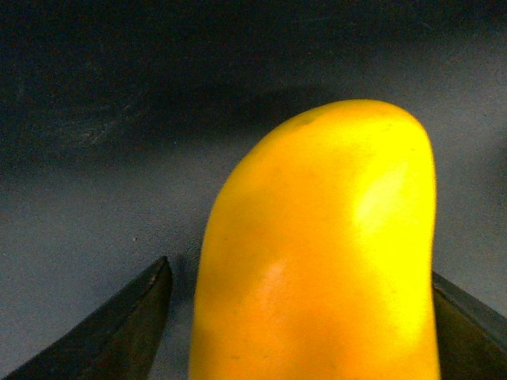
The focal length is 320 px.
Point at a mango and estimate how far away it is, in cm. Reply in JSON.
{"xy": [317, 253], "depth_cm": 6.7}
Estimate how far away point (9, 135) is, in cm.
11.0
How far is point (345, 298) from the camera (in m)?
0.066
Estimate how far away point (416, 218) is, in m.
0.071
